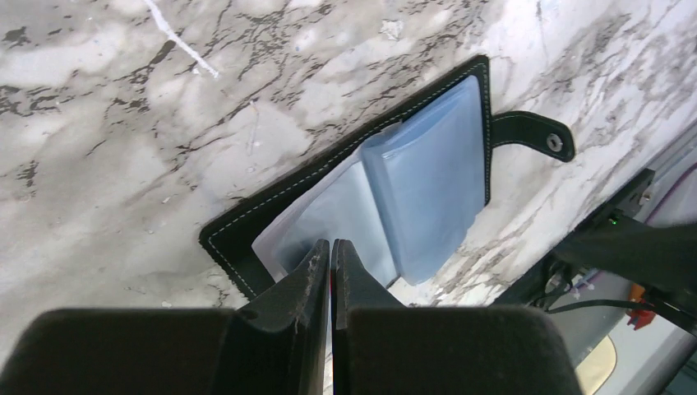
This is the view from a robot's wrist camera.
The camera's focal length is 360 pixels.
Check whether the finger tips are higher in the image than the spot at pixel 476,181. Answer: no
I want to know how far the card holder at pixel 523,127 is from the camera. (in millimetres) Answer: 190 mm
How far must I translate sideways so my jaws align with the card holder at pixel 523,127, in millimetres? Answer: right: 100 mm
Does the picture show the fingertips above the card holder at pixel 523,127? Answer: no
